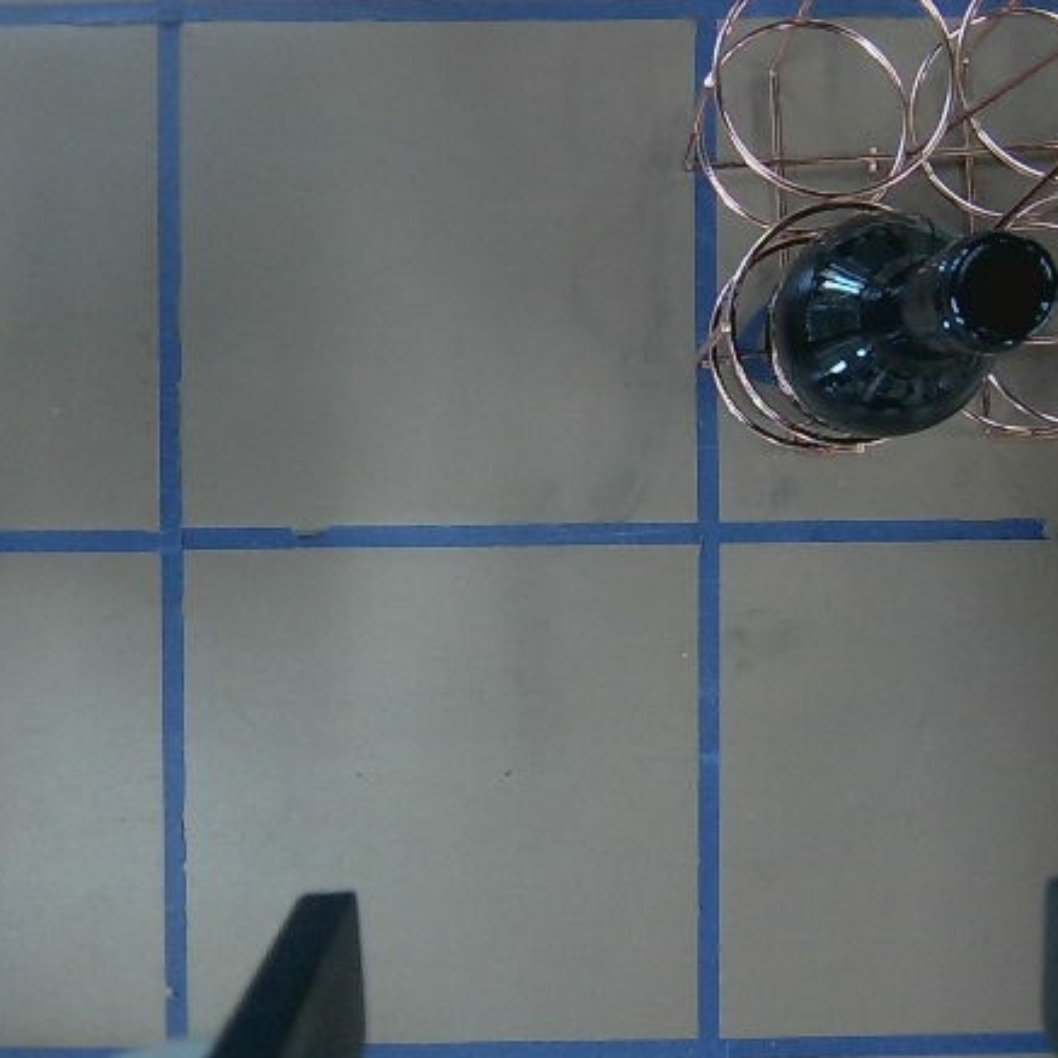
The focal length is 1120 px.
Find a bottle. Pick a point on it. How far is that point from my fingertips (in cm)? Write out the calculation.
Where the fingertips would meet: at (695, 913), depth ≈ 16.0 cm
Bottle: at (913, 286), depth ≈ 28.7 cm
Forward = object depth − fingertip depth = 28.7 − 16.0 = 12.7 cm
Right of the fingertips ≈ 6.4 cm
Down from the fingertips ≈ -11.3 cm
Straight-line distance = √(forward² + right² + down²) = √(12.7² + 6.4² + (-11.3)²) = 18.2 cm
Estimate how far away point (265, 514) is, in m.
0.510
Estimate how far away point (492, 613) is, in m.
0.513
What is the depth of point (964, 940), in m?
0.519
